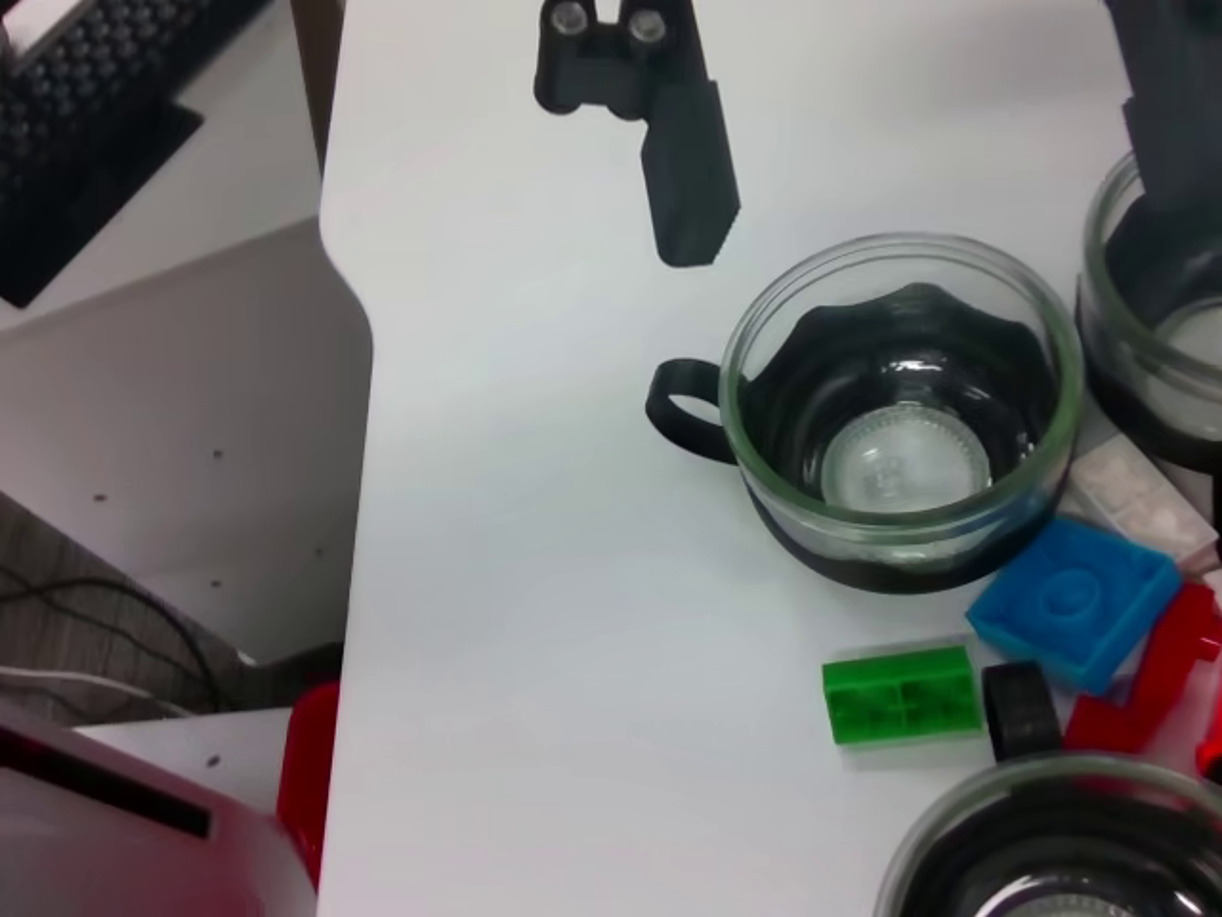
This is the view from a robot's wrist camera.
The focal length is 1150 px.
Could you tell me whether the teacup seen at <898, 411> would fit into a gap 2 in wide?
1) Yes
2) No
2
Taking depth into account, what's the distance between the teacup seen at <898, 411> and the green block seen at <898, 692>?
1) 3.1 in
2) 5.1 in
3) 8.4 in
1
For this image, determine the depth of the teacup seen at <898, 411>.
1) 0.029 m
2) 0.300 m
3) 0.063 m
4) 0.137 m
2
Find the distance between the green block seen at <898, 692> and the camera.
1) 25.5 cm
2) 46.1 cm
1
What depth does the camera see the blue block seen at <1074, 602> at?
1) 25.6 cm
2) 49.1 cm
1
